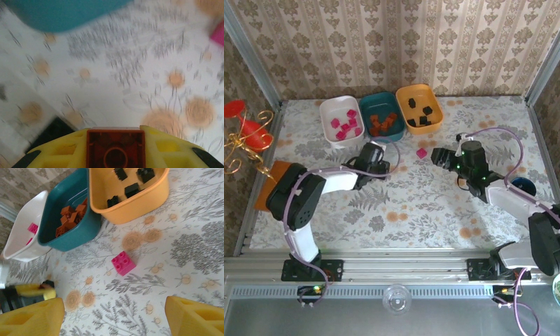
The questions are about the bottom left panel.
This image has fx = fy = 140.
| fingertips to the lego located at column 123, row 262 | 14 cm |
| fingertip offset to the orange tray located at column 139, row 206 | right by 5 cm, up by 4 cm, forward by 20 cm |
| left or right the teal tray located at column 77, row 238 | left |
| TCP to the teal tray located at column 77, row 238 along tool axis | 22 cm |
